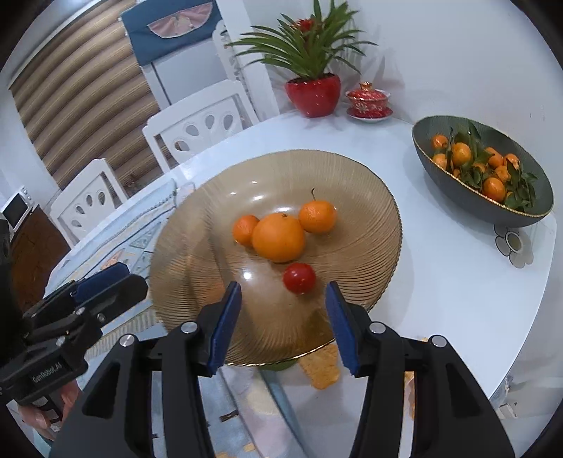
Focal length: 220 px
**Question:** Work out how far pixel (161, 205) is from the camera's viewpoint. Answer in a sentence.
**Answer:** The camera is 41.1 cm from pixel (161, 205).

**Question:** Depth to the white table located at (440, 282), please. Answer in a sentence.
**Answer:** The camera is 18.9 cm from the white table located at (440, 282).

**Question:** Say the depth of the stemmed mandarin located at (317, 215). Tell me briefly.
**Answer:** Looks like 23.7 cm.

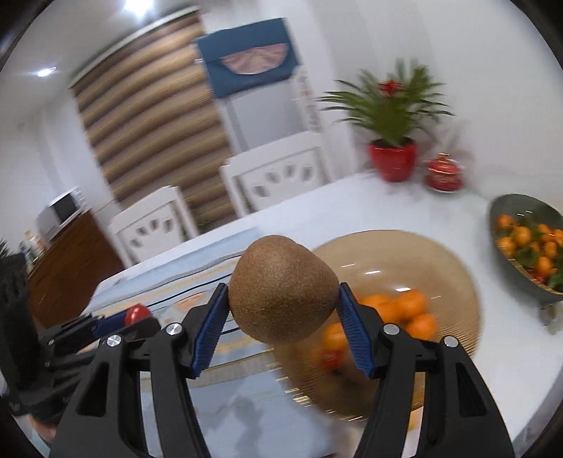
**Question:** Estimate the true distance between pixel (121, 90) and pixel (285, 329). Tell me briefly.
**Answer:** roughly 212.9 cm

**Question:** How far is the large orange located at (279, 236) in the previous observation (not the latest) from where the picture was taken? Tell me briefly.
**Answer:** 22.6 cm.

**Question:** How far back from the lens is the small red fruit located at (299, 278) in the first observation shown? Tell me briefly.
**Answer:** 20.9 cm or so.

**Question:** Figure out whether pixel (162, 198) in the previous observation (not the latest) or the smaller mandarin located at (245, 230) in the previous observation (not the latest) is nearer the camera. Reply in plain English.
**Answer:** Should be the smaller mandarin located at (245, 230) in the previous observation (not the latest).

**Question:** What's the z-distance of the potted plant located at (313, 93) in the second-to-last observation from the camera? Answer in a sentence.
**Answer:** It's about 47.0 cm away.

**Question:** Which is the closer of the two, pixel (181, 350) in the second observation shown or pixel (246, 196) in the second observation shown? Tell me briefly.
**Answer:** Closer: pixel (181, 350) in the second observation shown

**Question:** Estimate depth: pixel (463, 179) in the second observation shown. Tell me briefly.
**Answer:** Approximately 43.1 cm.

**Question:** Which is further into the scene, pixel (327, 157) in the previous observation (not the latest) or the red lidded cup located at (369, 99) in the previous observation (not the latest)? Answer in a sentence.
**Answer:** My answer is the red lidded cup located at (369, 99) in the previous observation (not the latest).

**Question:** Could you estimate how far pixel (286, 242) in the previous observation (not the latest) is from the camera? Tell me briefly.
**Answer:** About 22.7 cm from the camera.

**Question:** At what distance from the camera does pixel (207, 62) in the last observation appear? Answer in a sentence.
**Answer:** Its depth is about 79.2 cm.

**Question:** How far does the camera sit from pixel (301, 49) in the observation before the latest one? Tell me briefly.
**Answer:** About 38.5 cm from the camera.

